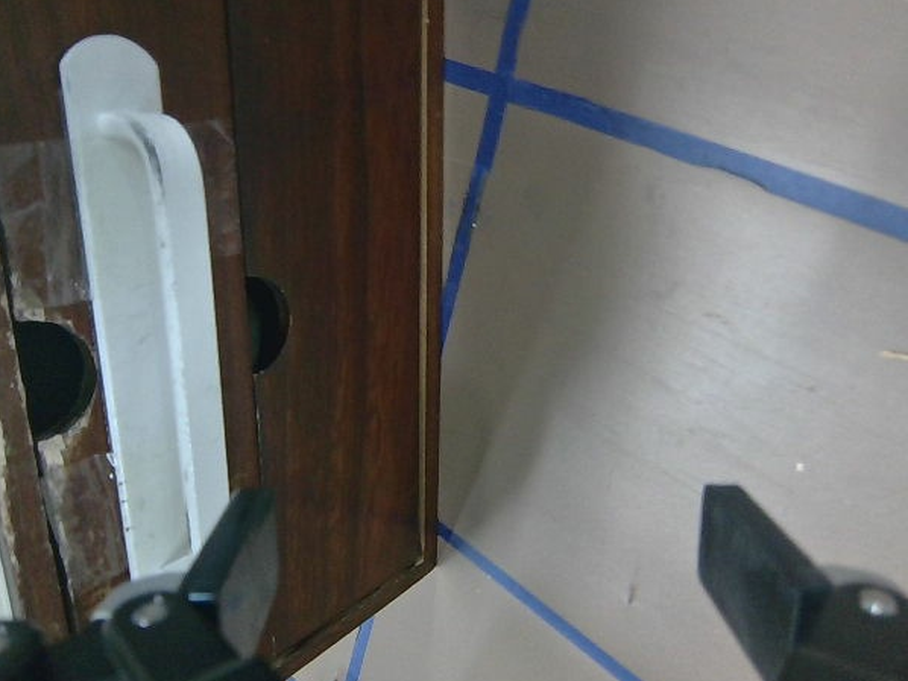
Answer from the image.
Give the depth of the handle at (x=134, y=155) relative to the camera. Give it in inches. 8.2 inches
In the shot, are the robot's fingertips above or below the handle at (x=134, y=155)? below
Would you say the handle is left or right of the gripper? left
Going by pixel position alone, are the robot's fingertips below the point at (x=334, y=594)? no
